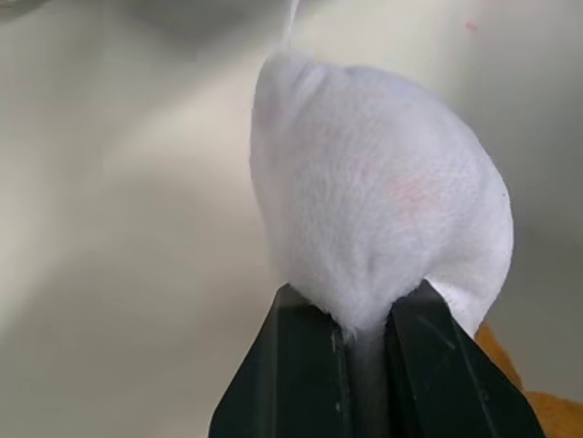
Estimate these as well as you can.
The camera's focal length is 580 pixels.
Work out how far point (176, 119) is from the camera's viewpoint. 19.6 centimeters
Quick one: depth of point (435, 325)? 6.9 centimeters
In this picture, how far from the camera is point (505, 413)? 6.3 centimeters
Can you measure point (279, 312) to point (337, 315)? 0.7 centimeters
I'd like the distance from the camera to point (337, 315). 7.3 centimeters
Is point (279, 312) more than 9 centimeters from where the picture was taken? (yes/no) No
